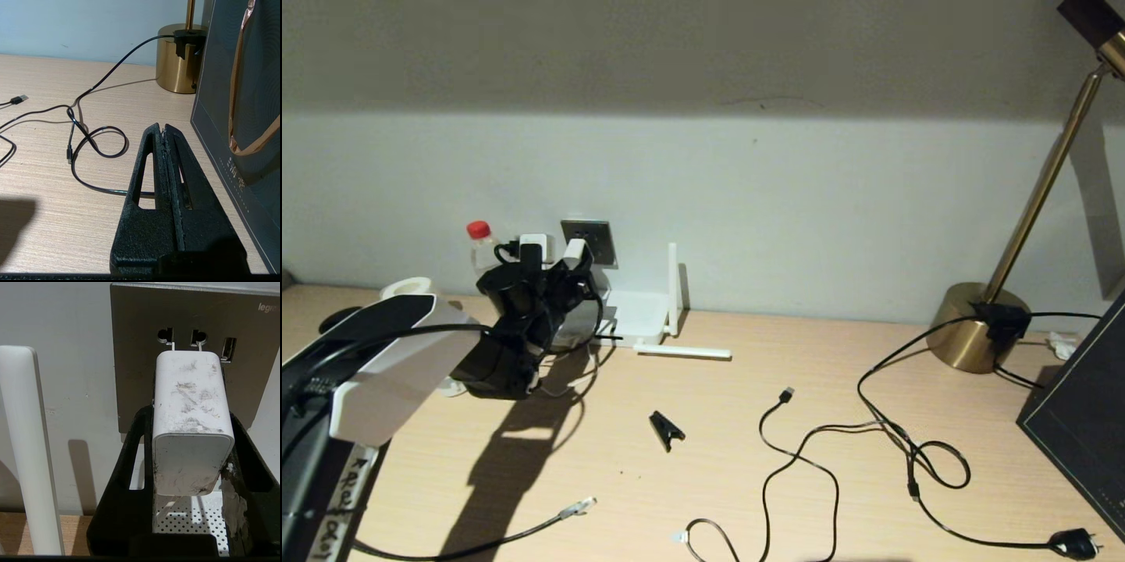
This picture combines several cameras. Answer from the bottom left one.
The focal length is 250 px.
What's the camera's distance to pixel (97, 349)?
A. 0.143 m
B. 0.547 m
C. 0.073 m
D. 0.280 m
A. 0.143 m
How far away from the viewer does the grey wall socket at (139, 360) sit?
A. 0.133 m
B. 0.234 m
A. 0.133 m
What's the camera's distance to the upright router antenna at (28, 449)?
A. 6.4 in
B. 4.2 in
B. 4.2 in
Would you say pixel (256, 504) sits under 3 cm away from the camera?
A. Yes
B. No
B. No
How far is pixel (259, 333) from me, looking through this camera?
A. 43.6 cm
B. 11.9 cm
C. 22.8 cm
B. 11.9 cm
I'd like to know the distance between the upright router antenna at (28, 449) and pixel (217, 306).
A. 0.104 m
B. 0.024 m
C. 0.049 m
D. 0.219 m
A. 0.104 m
